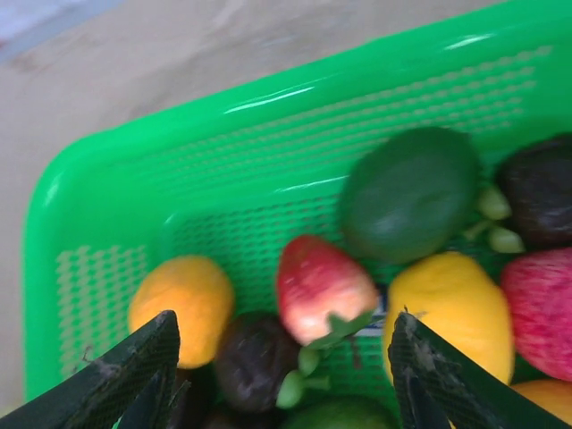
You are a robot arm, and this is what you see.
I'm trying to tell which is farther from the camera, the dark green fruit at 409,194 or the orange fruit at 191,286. The orange fruit.
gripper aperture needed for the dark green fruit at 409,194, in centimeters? About 7.6 centimetres.
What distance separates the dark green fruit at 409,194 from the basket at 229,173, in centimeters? About 12.1 centimetres.
